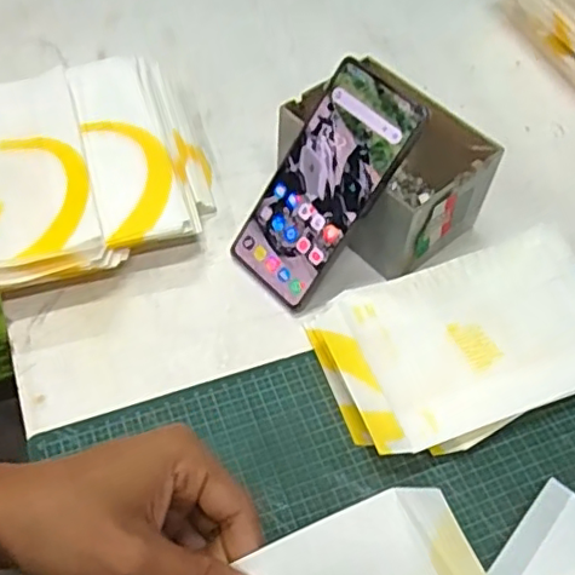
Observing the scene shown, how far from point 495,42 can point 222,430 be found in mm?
519

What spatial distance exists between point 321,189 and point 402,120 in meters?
0.072

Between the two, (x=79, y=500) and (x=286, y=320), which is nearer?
(x=79, y=500)

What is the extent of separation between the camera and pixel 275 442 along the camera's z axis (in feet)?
1.430

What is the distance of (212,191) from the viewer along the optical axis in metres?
0.574

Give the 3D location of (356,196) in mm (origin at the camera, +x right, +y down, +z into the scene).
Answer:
(46, -61, 465)

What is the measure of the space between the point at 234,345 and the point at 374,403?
0.110 metres

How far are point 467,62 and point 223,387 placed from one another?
0.442 meters

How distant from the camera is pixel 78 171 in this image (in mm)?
505

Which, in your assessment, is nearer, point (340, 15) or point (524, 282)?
point (524, 282)

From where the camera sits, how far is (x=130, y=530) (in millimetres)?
270

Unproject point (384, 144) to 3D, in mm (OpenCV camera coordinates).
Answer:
(64, -93, 456)

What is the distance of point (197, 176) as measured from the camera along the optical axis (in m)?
0.568

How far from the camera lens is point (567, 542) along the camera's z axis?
0.388 m

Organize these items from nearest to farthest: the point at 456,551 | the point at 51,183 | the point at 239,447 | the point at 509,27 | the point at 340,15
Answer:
the point at 456,551 < the point at 239,447 < the point at 51,183 < the point at 509,27 < the point at 340,15

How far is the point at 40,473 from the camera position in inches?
11.54

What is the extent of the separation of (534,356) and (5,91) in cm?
46.8

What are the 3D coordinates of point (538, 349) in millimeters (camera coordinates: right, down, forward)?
(169, 42, 459)

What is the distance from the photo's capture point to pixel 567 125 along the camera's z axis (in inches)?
25.52

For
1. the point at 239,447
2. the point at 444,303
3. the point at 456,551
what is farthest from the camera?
the point at 444,303

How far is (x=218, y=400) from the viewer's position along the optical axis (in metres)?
0.451

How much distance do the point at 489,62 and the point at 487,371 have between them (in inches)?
15.14

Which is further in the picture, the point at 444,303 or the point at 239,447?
the point at 444,303
